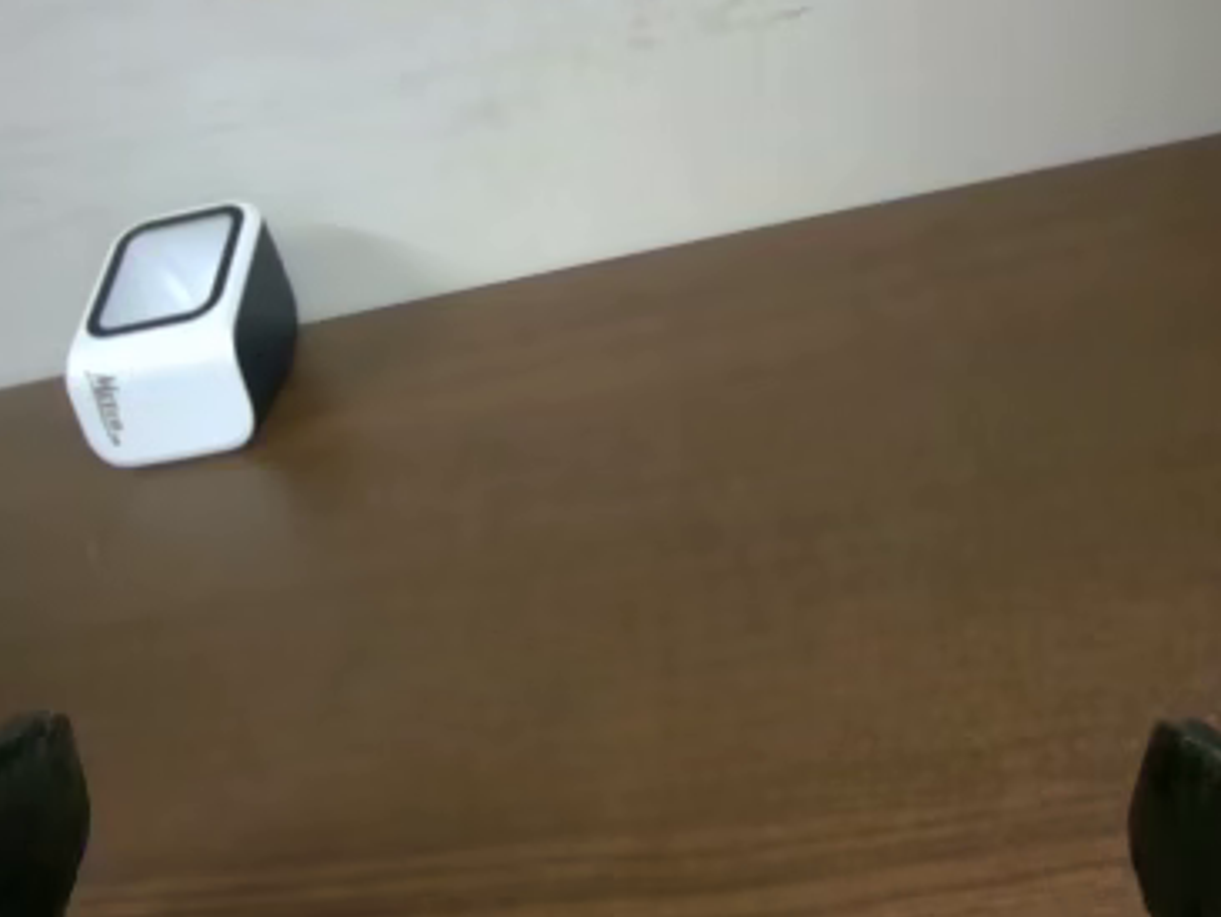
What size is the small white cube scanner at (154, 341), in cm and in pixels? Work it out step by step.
Actual span ≈ 11.6 cm
Edge pixels: (68, 359), (294, 313)
Span in pixels = √((294 − 68)² + (359 − 313)²) = 231 px
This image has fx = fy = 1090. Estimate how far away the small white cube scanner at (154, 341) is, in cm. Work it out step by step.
Distance = focal length × actual span ÷ span in pixels = 1090 × 11.6 ÷ 231 = 54.7 cm
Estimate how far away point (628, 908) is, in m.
0.271
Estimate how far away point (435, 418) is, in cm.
51.5
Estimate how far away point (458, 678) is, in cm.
35.7
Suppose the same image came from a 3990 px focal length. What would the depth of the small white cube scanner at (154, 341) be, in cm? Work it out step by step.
Distance = focal length × actual span ÷ span in pixels = 3990 × 11.6 ÷ 231 = 200.4 cm
